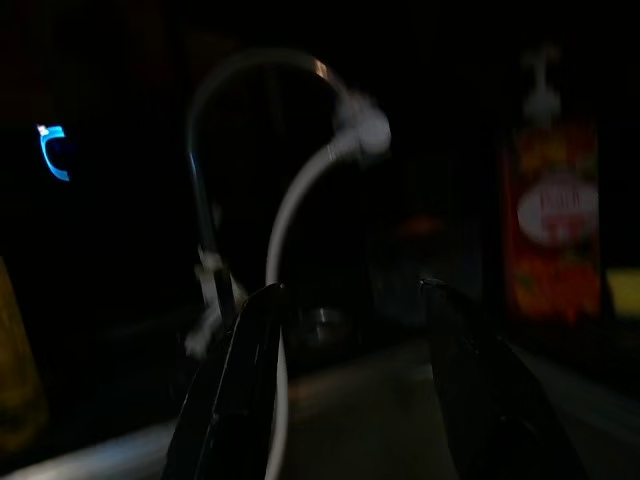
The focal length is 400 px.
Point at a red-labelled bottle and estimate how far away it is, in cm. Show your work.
Location: (549, 225)
Endpoints: (546, 47), (553, 321)
Size in pixels = sqrt((553 - 546)**2 + (321 - 47)**2) = 274 px
Real size ~ 29.2 cm
Depth = focal length * real size / size in pixels = 400 * 29.2 / 274 = 42.6 cm
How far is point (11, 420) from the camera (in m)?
0.342
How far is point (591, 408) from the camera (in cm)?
31.7
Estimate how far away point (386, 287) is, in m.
0.474
